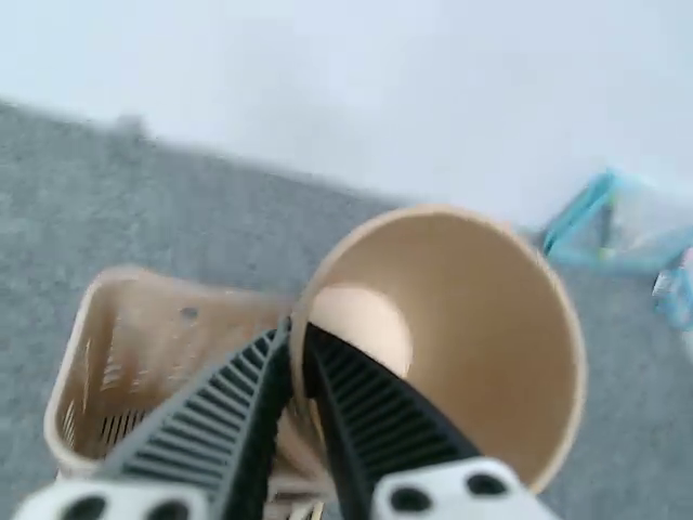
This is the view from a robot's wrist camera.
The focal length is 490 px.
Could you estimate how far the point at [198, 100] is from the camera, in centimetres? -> ~43.6 cm.
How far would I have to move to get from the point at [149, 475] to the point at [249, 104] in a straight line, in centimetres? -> ~41.0 cm.
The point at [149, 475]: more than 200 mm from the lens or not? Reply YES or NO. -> NO.
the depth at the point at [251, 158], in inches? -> ~19.2 in.
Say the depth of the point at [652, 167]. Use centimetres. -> ~57.9 cm.
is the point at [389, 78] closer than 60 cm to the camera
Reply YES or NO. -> YES.
